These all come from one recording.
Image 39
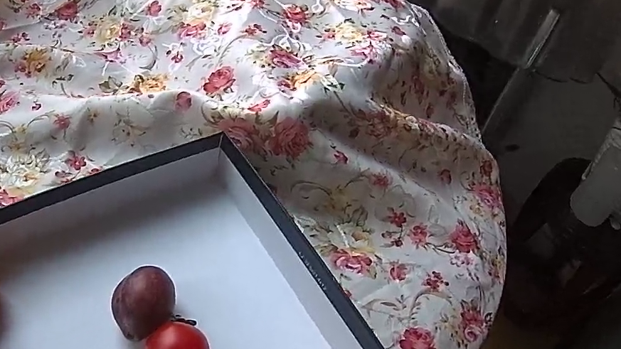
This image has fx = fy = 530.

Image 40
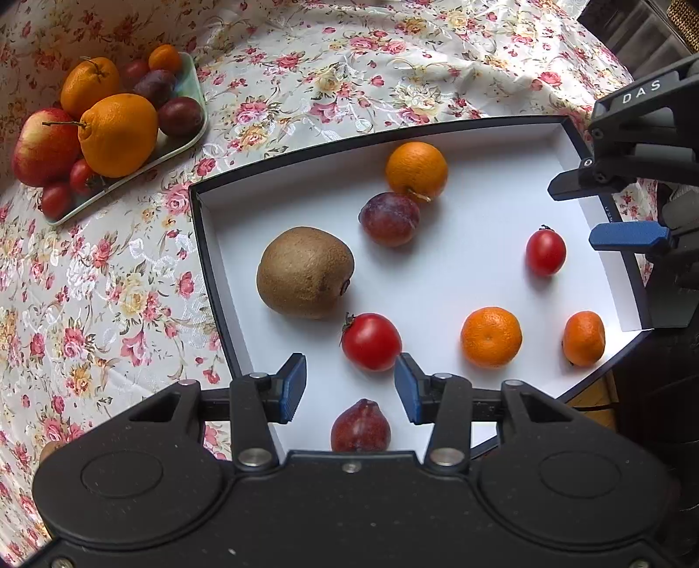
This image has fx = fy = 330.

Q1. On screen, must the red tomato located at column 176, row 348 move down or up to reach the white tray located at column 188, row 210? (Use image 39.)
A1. up

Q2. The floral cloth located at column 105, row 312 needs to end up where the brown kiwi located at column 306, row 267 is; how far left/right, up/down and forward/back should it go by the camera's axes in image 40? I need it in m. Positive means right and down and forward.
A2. [0.16, -0.03, -0.03]

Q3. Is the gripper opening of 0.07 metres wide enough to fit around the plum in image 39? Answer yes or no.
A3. yes

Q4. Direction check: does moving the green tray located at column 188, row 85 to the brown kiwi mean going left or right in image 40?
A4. right

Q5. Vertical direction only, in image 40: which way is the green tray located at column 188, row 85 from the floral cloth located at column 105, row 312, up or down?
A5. up

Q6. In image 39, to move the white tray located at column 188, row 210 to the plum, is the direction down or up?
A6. down

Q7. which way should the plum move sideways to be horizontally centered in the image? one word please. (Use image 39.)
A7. right

